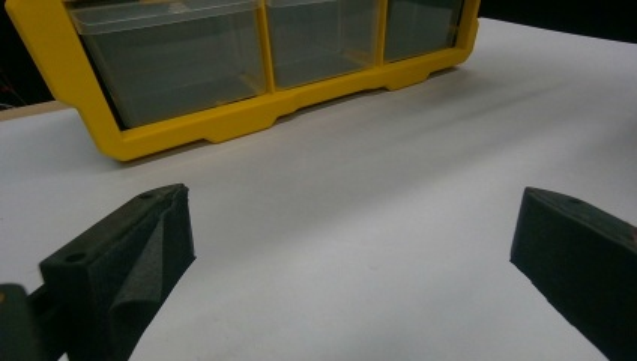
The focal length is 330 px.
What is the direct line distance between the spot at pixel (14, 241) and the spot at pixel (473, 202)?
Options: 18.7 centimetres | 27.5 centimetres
27.5 centimetres
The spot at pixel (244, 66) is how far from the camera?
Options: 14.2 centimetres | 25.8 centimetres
25.8 centimetres
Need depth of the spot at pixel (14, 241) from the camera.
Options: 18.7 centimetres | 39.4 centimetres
18.7 centimetres
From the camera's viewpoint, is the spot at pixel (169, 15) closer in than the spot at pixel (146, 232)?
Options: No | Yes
No
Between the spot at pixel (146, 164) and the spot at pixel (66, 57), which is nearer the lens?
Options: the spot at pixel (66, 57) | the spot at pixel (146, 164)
the spot at pixel (66, 57)
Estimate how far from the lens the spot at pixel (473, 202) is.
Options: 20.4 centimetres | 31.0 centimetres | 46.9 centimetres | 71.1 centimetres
20.4 centimetres
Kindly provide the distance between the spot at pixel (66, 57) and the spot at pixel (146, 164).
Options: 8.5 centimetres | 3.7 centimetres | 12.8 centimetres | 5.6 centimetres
8.5 centimetres
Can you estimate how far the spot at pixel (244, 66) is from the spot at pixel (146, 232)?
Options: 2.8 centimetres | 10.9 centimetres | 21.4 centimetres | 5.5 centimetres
21.4 centimetres
